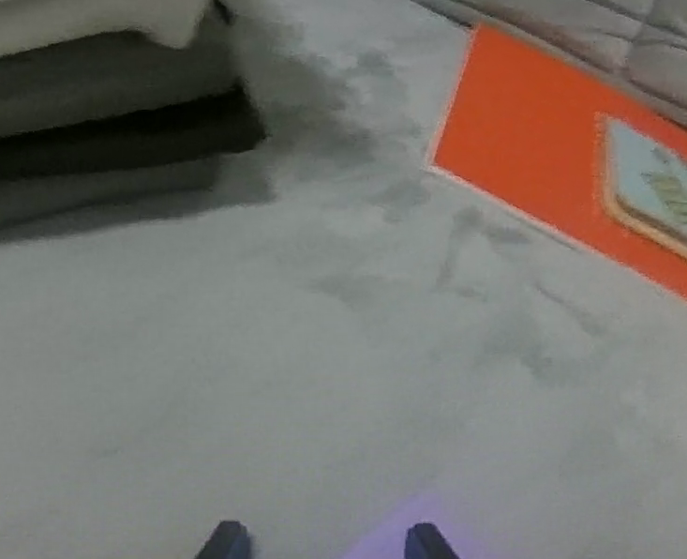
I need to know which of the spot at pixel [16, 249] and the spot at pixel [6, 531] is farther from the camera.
My answer is the spot at pixel [16, 249].
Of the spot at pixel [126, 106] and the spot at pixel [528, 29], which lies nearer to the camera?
Looks like the spot at pixel [126, 106].
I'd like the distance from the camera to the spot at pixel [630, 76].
0.391 meters, roughly.
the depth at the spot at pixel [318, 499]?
Maybe 0.162 meters.
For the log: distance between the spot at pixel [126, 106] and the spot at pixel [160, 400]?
0.080 meters or so.
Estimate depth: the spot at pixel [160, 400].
Depth: 0.168 meters.
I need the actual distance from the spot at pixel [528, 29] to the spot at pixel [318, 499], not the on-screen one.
0.329 meters or so.
